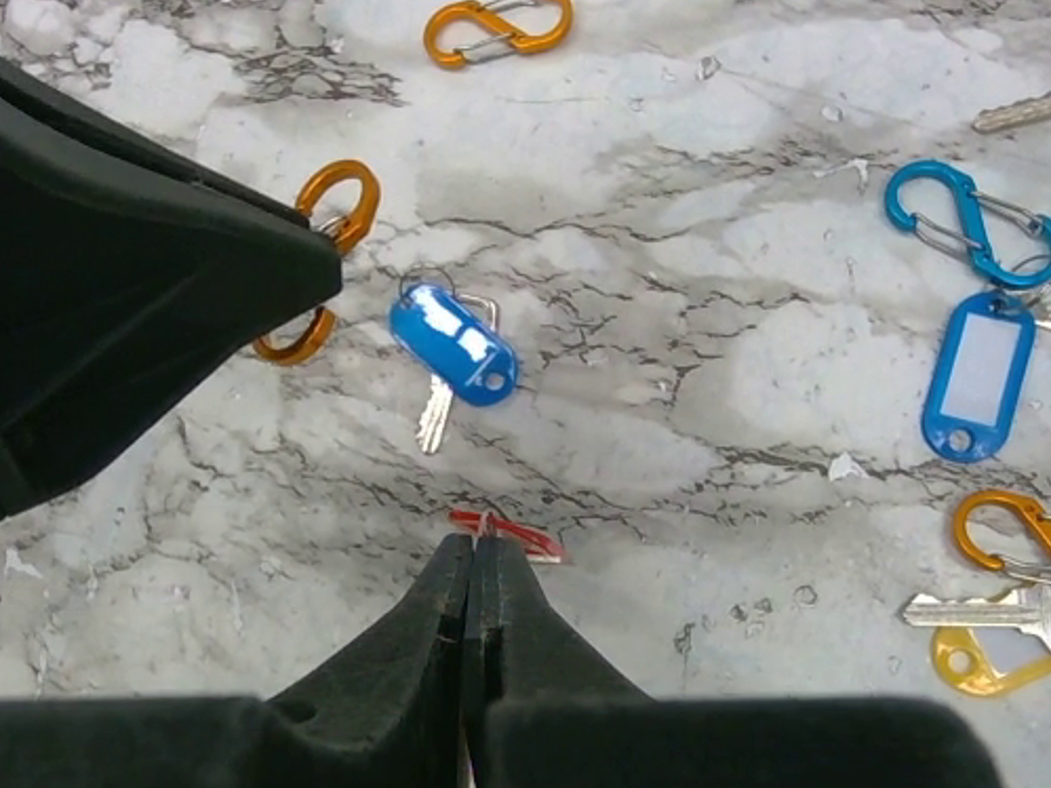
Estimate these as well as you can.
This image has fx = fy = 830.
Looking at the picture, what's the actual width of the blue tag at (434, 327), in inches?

About 0.8 in, judging by the image.

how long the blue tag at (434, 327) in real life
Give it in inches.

It's about 1.9 in long.

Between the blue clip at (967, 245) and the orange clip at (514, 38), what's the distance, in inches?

roughly 6.1 in

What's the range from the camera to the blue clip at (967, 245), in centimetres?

That's 23.1 cm.

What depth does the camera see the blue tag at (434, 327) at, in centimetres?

That's 26.1 cm.

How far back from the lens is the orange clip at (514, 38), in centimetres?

Somewhere near 27.4 cm.

